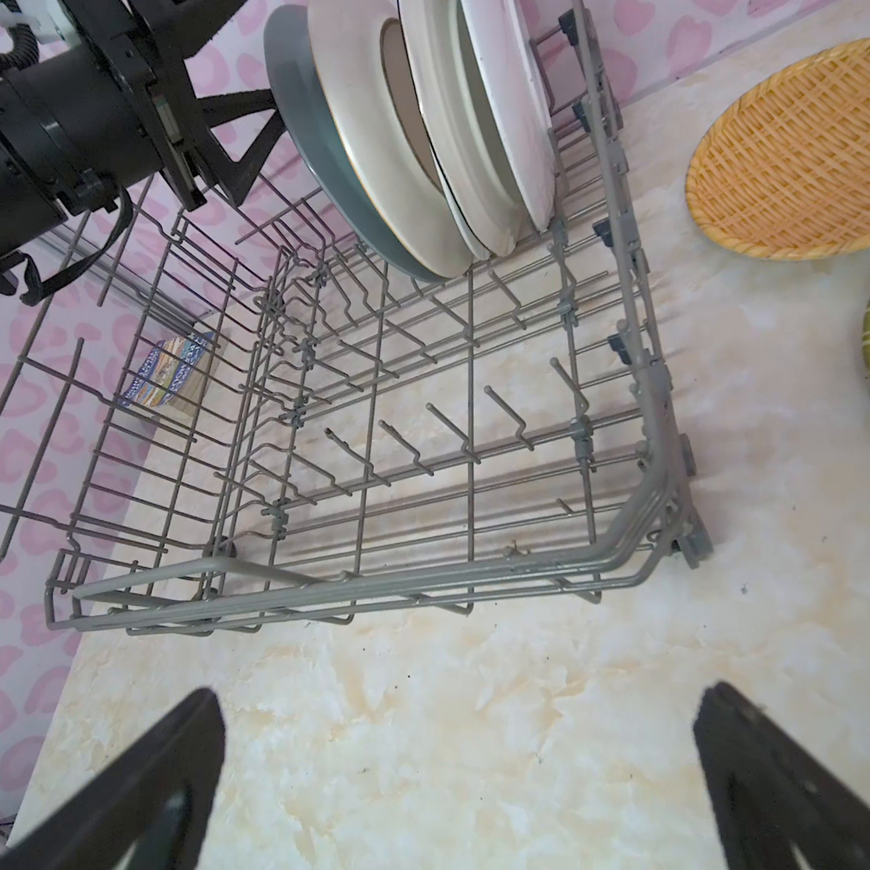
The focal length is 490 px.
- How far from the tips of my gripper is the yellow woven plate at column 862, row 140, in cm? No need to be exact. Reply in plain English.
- Right now, the yellow woven plate at column 862, row 140 is 44 centimetres from the gripper tips.
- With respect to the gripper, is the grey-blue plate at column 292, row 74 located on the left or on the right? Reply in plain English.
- With respect to the fingers, the grey-blue plate at column 292, row 74 is located on the left.
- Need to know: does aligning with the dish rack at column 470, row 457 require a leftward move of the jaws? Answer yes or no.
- No
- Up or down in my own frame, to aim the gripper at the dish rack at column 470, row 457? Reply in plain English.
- In the end effector's frame, pointing straight at the dish rack at column 470, row 457 requires the gripper to move down.
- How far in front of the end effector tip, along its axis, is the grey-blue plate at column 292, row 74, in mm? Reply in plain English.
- The remaining forward travel before the fingers are even with the grey-blue plate at column 292, row 74 is 317 millimetres.
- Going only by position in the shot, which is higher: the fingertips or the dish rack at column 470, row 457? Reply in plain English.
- In the shot, the dish rack at column 470, row 457 appears higher than the fingertips.
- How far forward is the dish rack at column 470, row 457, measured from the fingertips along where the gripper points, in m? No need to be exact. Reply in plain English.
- To be level with the dish rack at column 470, row 457, the gripper must still advance 0.29 metres.
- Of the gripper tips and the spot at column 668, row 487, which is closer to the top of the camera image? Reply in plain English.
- The spot at column 668, row 487 is nearer the top of the camera image than the gripper tips.
